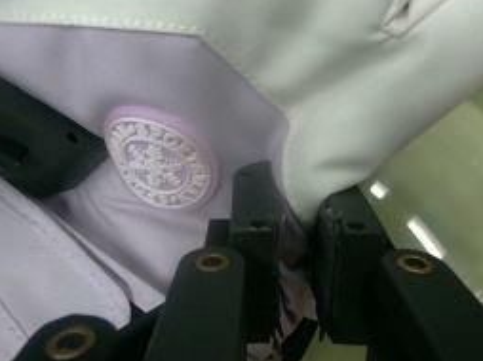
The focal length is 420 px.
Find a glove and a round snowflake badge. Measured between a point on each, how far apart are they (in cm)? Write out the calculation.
Glove: pixel (293, 171), depth ~ 8.6 cm
Round snowflake badge: pixel (160, 158), depth ~ 8.6 cm
Gap in the image plane ~ 2.8 cm
Depth gap = 8.6 - 8.6 = 0.0 cm
Distance = sqrt(gap in the image plane**2 + depth gap**2) = sqrt(2.8**2 + 0.0**2) = 2.8 cm
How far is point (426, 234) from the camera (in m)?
0.183
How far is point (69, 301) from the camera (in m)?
0.083
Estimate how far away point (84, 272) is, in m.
0.084
